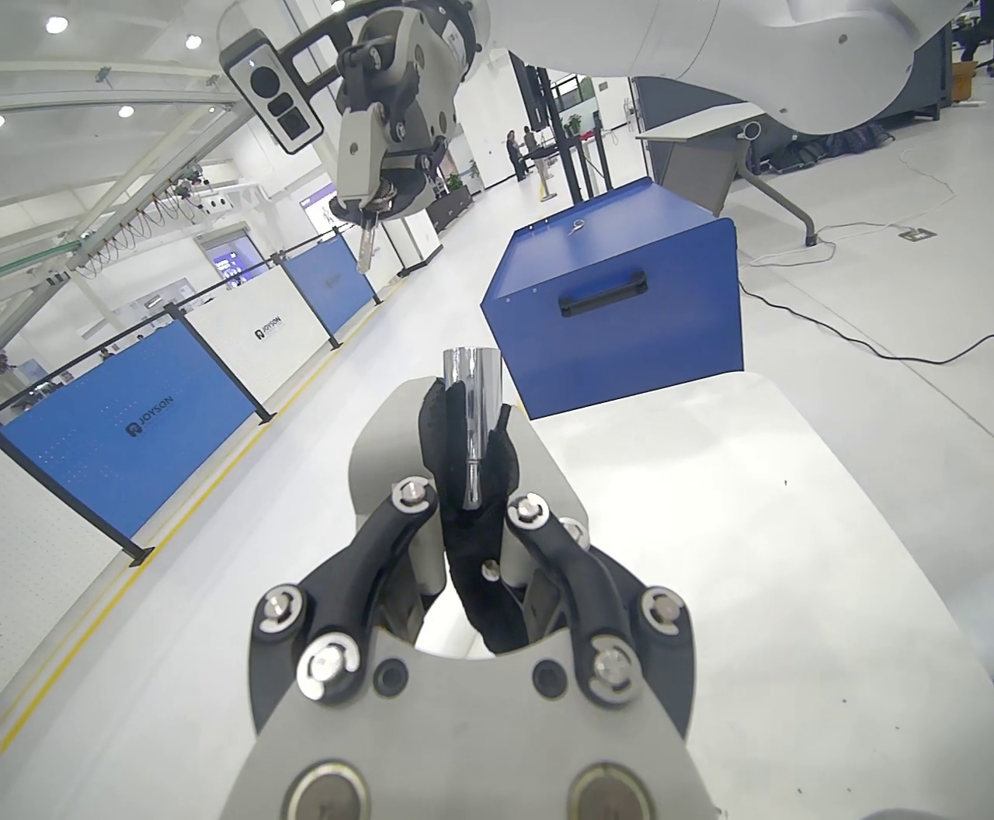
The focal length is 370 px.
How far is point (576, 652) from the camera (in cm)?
6.2
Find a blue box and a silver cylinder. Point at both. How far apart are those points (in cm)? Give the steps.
Blue box: pixel (616, 297), depth ≈ 59.2 cm
Silver cylinder: pixel (474, 368), depth ≈ 11.9 cm
Difference across the image ≈ 28.6 cm
Depth difference = 59.2 − 11.9 = 47.3 cm
Straight-line distance = √(difference across the image² + depth difference²) = √(28.6² + 47.3²) = 55.3 cm
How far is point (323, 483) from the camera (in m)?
2.037
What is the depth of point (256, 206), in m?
5.754
